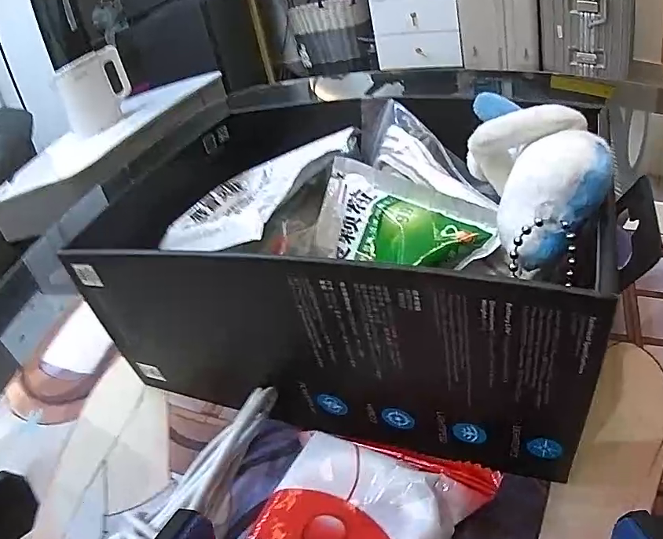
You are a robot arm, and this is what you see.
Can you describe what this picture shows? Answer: A black box holding packaged items and a white-and-blue plush toy sits on a table, with a red-and-white package and a bundle of pale cable in front of it and a white mug off to the left.
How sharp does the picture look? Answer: Somewhat soft and slightly blurry.
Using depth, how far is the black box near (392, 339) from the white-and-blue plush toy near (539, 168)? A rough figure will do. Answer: Approximately 54 millimetres
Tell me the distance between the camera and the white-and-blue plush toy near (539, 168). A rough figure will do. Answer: Approximately 106 millimetres
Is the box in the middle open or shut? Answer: The box is open at the top.
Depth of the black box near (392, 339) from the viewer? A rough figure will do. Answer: Approximately 112 millimetres
